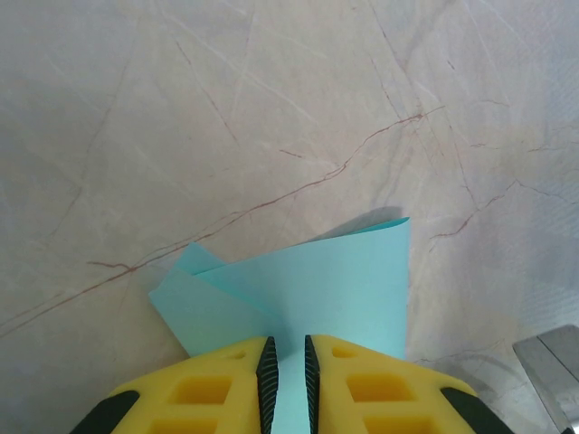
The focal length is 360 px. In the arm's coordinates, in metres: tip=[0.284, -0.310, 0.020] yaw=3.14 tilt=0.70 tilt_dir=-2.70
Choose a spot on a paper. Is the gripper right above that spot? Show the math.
Paper: at (317, 281)
Going straight down, the gripper lands at: (279, 347)
Error right in the image ≈ 0.012 m
Error up in the image ≈ 0.016 m
Image right, in the arm's axes = (cos(yaw), sin(yaw)) = (cos(3.14), sin(3.14)) = (-1.000, 0.002)
Image up, in the arm's axes = (-sin(yaw), cos(yaw)) = (-0.002, -1.000)
Move = error right × image right + error up × image up = 0.012 × (-1.000, 0.002) + 0.016 × (-0.002, -1.000) = (-0.012, -0.016) m
New position = tip + move = (0.284, -0.310) + (-0.012, -0.016) = (0.272, -0.326) m
Length of the move = √((-0.012)² + (-0.016)²) = 0.02000 m
Lined up (within 0.02 m)? 0.02000 ≥ 0.02, so no
